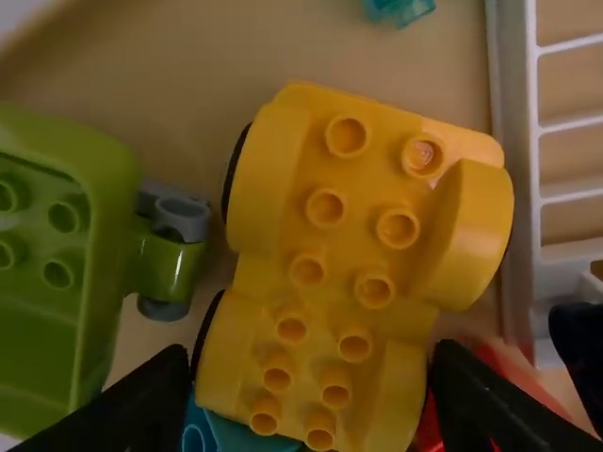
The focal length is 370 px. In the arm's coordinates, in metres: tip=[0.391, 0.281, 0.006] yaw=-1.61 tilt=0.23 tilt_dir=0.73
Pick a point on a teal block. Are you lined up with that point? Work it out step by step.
Teal block: at (236, 434)
Where the gripper would land: (311, 362)
Offset right in the image ≈ -0.018 m
Offset up in the image ≈ -0.016 m
Image right, in the arm's axes = (cos(yaw), sin(yaw)) = (cos(-1.61), sin(-1.61)) = (-0.039, -0.999)
Image up, in the arm's axes = (-sin(yaw), cos(yaw)) = (0.999, -0.039)
Move = offset right × image right + offset up × image up = -0.018 × (-0.039, -0.999) + (-0.016) × (0.999, -0.039) = (-0.015, 0.019) m
New position = tip + move = (0.391, 0.281) + (-0.015, 0.019) = (0.376, 0.300) m
Length of the move = √((-0.015)² + 0.019²) = 0.024 m
Lined up (within 0.02 m)? 0.024 ≥ 0.02, so no
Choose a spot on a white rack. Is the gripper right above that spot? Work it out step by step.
White rack: at (515, 169)
Where the gripper would land: (311, 362)
Offset right in the image ≈ 0.049 m
Offset up in the image ≈ 0.048 m
Image right, in the arm's axes = (cos(yaw), sin(yaw)) = (cos(-1.61), sin(-1.61)) = (-0.039, -0.999)
Image up, in the arm's axes = (-sin(yaw), cos(yaw)) = (0.999, -0.039)
Move = offset right × image right + offset up × image up = 0.049 × (-0.039, -0.999) + 0.048 × (0.999, -0.039) = (0.046, -0.051) m
New position = tip + move = (0.391, 0.281) + (0.046, -0.051) = (0.437, 0.230) m
Length of the move = √(0.046² + (-0.051)²) = 0.069 m
Lined up (within 0.02 m)? 0.069 ≥ 0.02, so no
